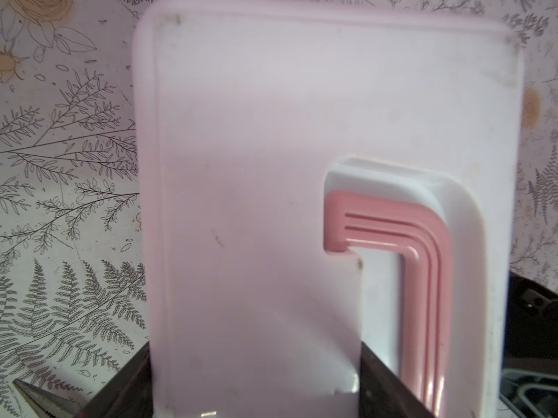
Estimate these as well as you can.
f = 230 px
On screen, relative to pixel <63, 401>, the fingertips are higher.
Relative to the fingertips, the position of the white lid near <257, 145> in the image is higher.
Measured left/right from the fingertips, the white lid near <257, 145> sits 1 millimeter to the right.
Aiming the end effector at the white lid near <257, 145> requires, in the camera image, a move up.
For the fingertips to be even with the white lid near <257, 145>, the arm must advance 13 millimeters.
